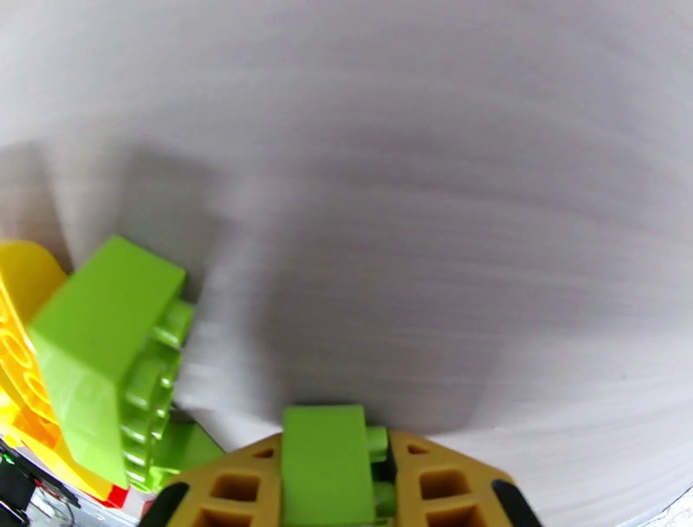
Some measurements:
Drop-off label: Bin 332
What's the depth of the table @ (450, 216) in this frame in centimeters? 5.9 centimetres
How far from the camera would you say the surface at (314, 363) is in centimeters? 8.0 centimetres
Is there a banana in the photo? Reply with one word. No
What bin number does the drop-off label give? The label gives bin number 332.
Tell me the distance from the camera to the green brick @ (325, 451). In centimeters, please. 7.1 centimetres
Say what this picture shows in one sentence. A gripper with orange-yellow fingers holds a green toy brick above a pale grey surface, with more green and yellow bricks to the left.
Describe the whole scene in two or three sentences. The view looks down on a plain, light grey surface with soft shadows across it. At the bottom, two orange-yellow gripper fingers hold a green toy brick. Green and yellow toy bricks are gathered at the left, with a bit of red and some dark items in the lower left corner.
